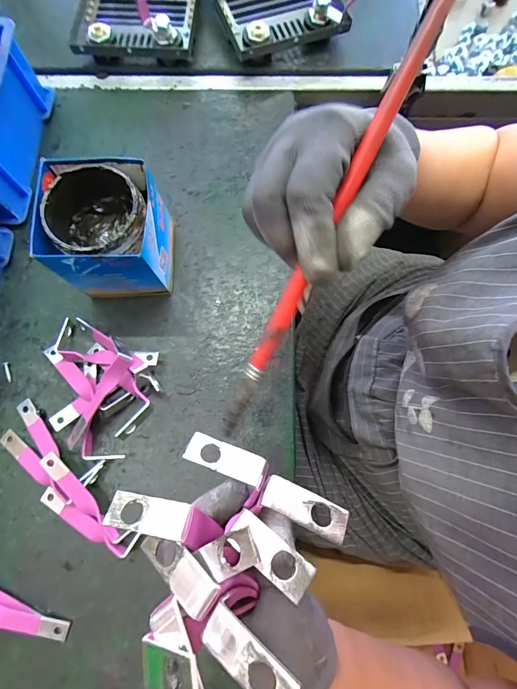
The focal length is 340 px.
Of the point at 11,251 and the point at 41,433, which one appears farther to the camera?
the point at 11,251

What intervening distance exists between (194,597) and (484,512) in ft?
0.59

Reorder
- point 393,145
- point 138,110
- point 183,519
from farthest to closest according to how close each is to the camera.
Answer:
point 138,110 → point 393,145 → point 183,519

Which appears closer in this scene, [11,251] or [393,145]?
[393,145]

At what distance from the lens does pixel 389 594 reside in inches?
18.31

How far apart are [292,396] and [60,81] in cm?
50.1

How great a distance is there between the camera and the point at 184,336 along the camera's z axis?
14.48 inches

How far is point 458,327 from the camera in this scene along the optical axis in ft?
0.74

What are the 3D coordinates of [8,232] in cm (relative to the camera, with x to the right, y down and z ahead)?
(-28.2, -12.7, 38.7)

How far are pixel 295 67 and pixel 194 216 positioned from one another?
0.24 meters

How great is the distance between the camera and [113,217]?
335 mm

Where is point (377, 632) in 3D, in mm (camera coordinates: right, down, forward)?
(149, 360, 433)

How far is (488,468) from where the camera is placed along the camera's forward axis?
0.22 metres

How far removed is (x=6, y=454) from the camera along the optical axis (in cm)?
34.4

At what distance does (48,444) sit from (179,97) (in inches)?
17.55

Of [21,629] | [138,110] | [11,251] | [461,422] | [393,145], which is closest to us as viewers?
[393,145]

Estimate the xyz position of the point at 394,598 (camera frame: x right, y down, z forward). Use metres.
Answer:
(0.181, 0.338, 0.461)

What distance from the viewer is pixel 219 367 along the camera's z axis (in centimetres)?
35.8

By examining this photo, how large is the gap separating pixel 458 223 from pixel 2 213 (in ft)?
1.58

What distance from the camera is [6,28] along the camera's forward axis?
35.6 centimetres

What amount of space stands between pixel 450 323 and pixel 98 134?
1.442ft

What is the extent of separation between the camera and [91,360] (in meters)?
0.35

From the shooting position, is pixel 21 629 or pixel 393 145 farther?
pixel 21 629
